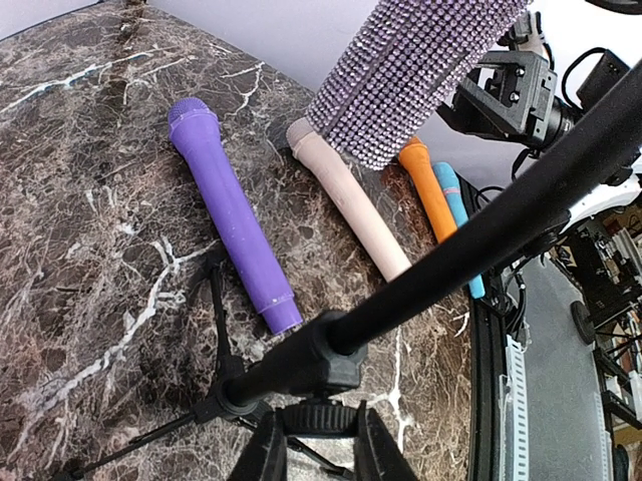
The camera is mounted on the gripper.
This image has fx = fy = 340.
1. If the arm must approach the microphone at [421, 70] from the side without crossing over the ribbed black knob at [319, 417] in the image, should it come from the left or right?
right
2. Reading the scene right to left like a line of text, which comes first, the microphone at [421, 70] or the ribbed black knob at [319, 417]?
the microphone
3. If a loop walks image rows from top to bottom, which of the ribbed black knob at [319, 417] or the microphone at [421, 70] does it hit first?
the microphone
